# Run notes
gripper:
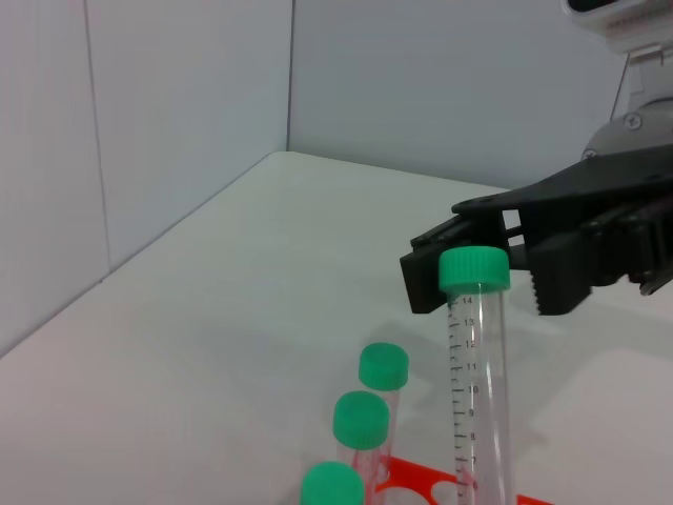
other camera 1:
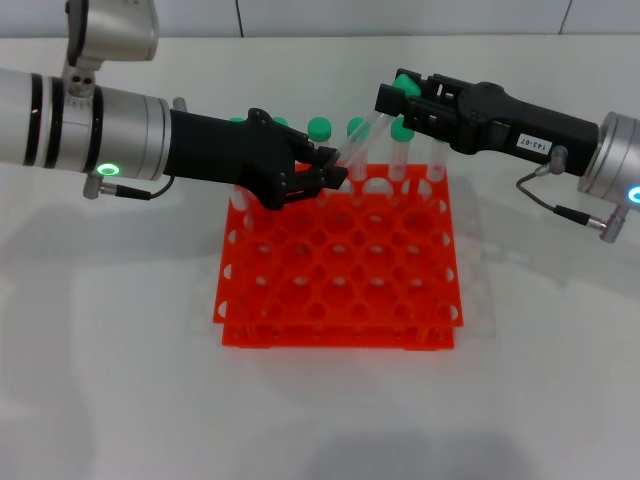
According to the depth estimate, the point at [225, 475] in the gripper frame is 0.354 m from the camera.
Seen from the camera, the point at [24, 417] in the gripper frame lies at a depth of 0.378 m.
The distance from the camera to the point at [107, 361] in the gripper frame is 0.428 m.
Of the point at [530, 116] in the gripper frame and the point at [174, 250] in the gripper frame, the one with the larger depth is the point at [530, 116] in the gripper frame.
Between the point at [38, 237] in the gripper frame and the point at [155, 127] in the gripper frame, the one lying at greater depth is the point at [155, 127] in the gripper frame.
